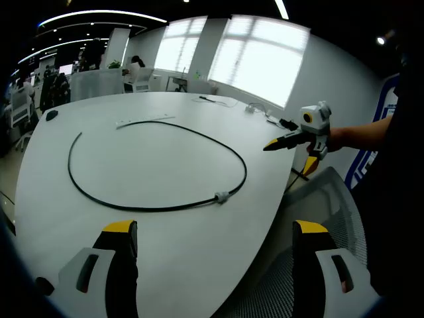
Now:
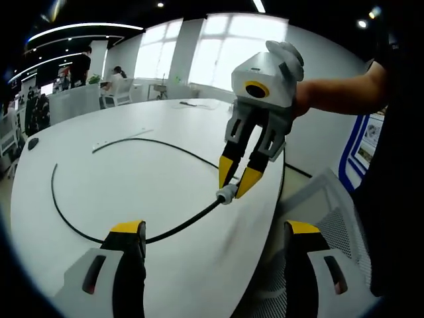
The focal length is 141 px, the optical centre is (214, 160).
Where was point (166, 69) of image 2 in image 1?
[187, 64]
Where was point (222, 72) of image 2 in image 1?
[241, 73]
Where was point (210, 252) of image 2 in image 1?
[223, 224]
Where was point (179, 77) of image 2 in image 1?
[199, 72]
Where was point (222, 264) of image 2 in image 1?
[233, 236]
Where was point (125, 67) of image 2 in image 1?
[145, 57]
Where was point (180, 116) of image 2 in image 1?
[200, 109]
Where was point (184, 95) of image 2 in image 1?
[203, 91]
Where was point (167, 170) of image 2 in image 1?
[189, 152]
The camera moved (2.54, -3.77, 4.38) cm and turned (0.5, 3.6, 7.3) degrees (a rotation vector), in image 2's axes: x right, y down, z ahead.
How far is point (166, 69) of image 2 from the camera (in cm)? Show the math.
Match in image 1: (187, 64)
Lens distortion: too large to triangulate
Estimated depth ≈ 286.8 cm
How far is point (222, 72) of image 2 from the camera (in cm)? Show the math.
Match in image 1: (241, 73)
Lens distortion: too large to triangulate
Estimated depth ≈ 229.6 cm
